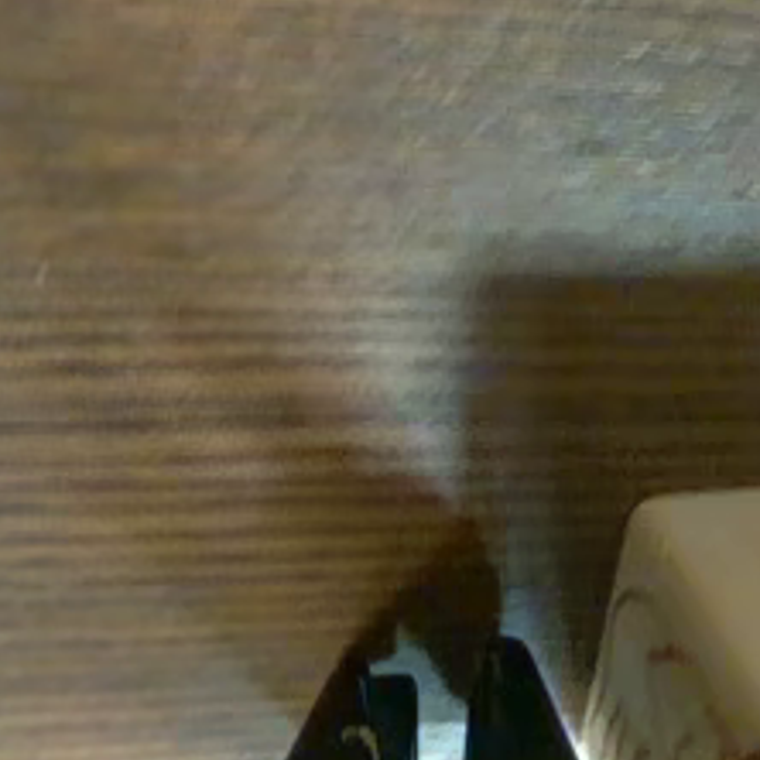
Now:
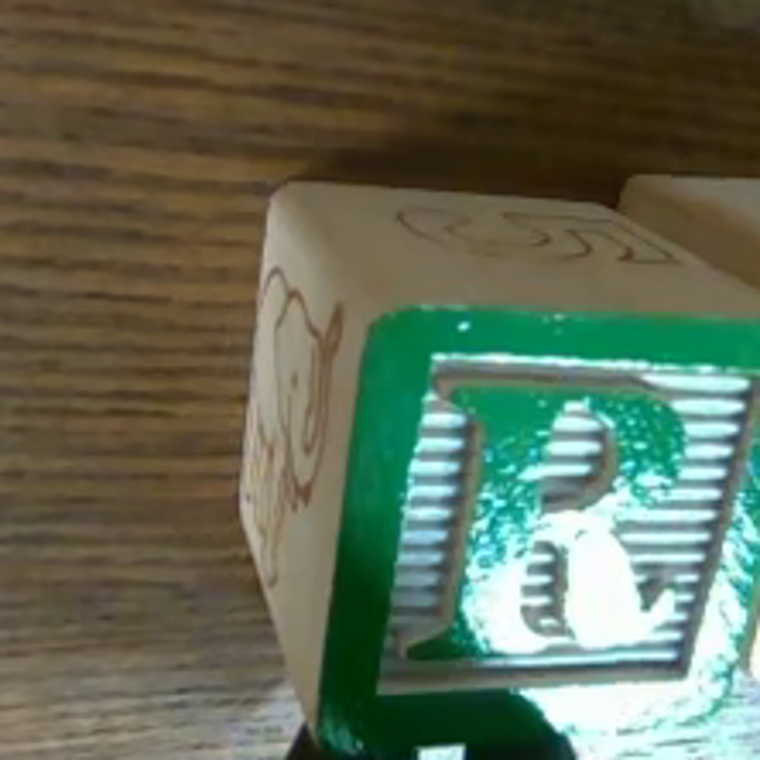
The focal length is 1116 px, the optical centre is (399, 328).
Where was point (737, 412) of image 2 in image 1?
moved
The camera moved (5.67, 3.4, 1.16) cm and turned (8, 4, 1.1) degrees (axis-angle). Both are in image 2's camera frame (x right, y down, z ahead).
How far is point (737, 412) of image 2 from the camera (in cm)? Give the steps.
Same point in image 1: it moved, so can't triangulate
Depth by eye: about 6.8 cm
